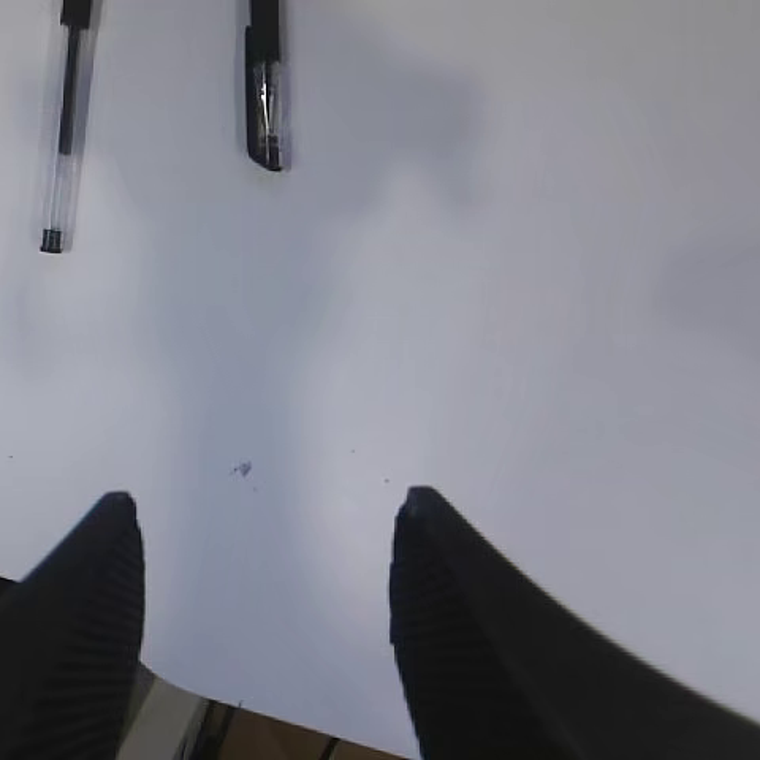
<question>You're looking through the wrist camera. How would you move to aim straight at the pen at (70, 91)?
A) 2.6 inches to the right, then 1.6 inches down
B) 2.6 inches to the left, then 1.6 inches down
C) 2.6 inches to the left, then 1.6 inches up
D) 2.6 inches to the right, then 1.6 inches up</question>
<answer>C</answer>
